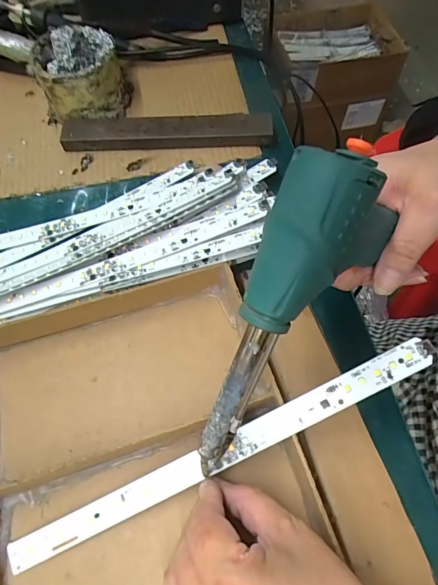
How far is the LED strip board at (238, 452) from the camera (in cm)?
24.2
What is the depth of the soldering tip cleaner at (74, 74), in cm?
39.8
